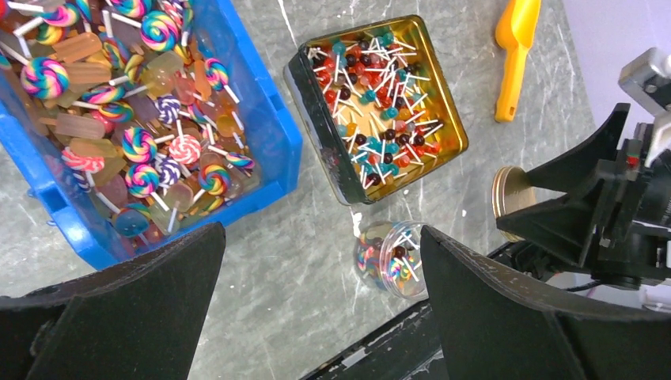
the surface at 642,167 observed depth (m)	0.25
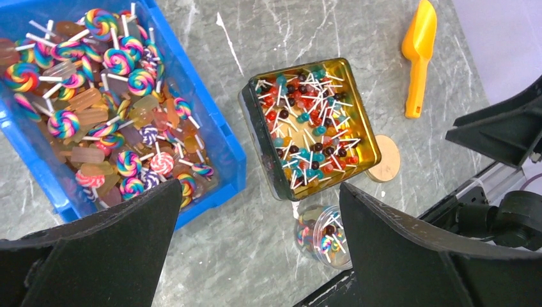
the surface at 124,283 observed depth (m)	0.09
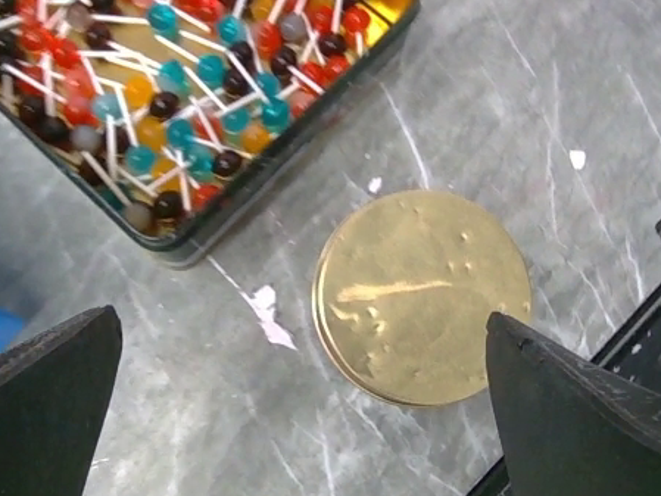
the surface at 423,202 observed depth (m)	0.25
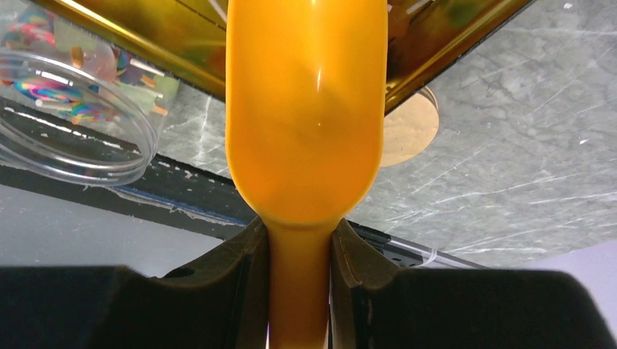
the surface at 186,255 observed depth (m)	0.44
